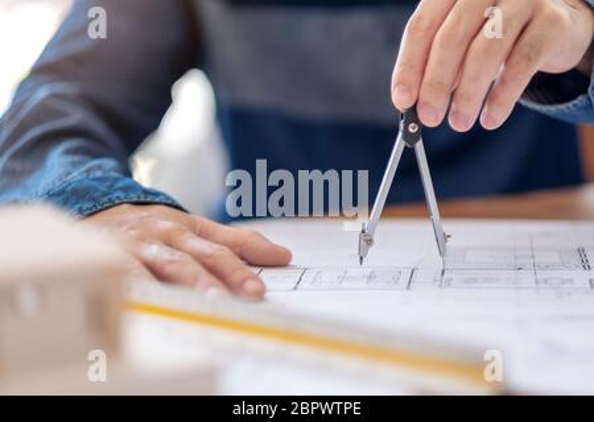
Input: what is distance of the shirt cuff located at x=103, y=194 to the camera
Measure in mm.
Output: 1073 millimetres
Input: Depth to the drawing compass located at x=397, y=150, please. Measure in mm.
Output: 1017 millimetres
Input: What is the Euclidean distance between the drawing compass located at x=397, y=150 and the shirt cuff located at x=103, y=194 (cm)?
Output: 21.6 centimetres
